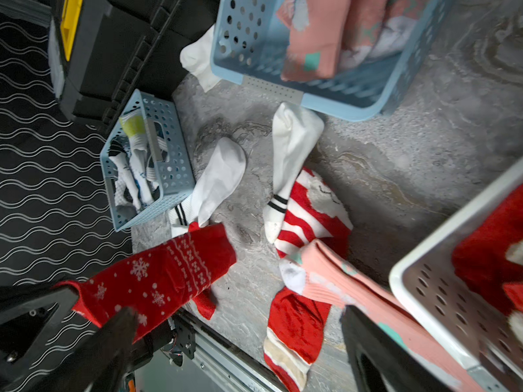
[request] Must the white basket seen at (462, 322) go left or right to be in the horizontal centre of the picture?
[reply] left
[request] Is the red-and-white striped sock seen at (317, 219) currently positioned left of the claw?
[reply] nope
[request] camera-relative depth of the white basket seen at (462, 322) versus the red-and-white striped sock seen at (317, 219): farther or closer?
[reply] closer
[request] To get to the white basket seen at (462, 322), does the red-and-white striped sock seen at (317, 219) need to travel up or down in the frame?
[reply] down
